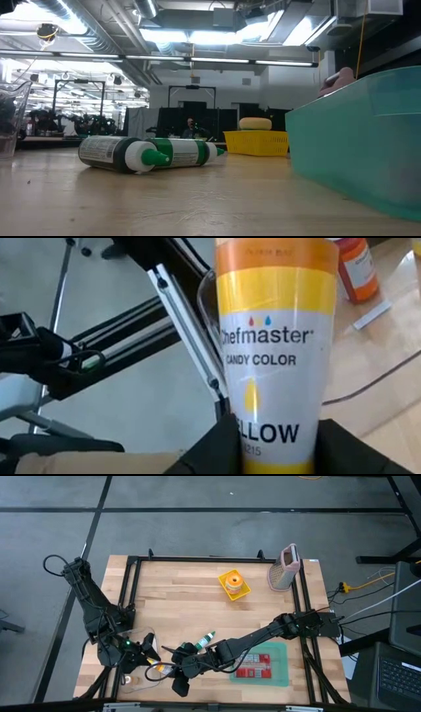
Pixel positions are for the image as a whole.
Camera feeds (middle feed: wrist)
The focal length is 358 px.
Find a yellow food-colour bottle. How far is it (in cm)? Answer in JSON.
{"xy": [271, 362], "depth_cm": 8.5}
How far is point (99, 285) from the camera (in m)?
2.402
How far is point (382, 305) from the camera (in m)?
0.337
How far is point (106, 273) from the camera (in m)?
2.432
